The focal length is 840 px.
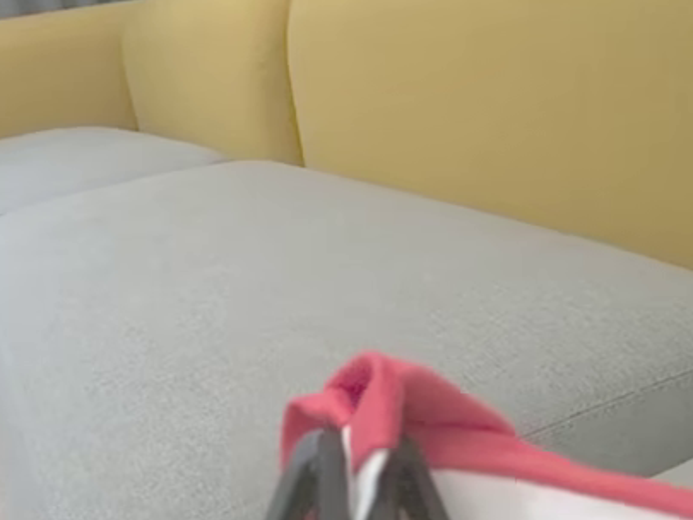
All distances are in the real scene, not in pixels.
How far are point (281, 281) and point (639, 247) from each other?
35.6 centimetres

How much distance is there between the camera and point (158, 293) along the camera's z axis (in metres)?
0.761

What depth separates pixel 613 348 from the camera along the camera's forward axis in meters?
0.562

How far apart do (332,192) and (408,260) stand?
0.352 m

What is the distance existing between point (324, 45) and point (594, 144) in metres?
0.638

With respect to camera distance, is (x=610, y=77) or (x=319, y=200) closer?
(x=610, y=77)

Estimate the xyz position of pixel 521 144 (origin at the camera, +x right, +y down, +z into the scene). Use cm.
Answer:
(19.6, -12.6, 96.7)

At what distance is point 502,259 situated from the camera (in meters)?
0.725

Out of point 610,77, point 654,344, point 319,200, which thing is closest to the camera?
point 654,344

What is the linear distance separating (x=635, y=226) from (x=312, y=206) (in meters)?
0.369

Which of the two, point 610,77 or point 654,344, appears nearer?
point 654,344

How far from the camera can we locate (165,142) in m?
1.869

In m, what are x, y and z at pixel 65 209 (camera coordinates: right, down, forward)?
(-0.402, -0.070, 1.230)

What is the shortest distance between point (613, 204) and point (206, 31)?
1.180 m

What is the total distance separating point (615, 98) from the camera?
81.9 centimetres

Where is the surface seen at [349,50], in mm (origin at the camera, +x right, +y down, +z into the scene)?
(6, -306, 1308)

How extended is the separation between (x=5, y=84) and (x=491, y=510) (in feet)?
8.851

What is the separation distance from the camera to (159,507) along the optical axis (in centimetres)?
45.5

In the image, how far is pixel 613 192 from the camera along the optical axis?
84.3 centimetres

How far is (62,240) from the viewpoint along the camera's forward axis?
1047 millimetres

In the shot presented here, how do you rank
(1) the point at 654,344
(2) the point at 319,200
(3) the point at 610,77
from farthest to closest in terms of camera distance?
(2) the point at 319,200, (3) the point at 610,77, (1) the point at 654,344

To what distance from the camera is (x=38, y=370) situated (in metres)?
0.689
